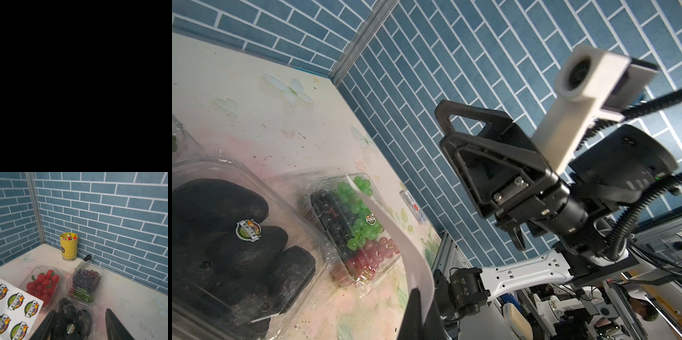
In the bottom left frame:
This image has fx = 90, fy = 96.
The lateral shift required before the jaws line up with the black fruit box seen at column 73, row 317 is 1.8 centimetres left.
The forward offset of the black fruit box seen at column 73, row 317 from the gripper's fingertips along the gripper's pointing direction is 14.2 centimetres.
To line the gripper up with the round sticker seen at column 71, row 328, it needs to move 2.2 centimetres left.
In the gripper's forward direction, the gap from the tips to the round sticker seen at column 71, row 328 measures 10.7 centimetres.
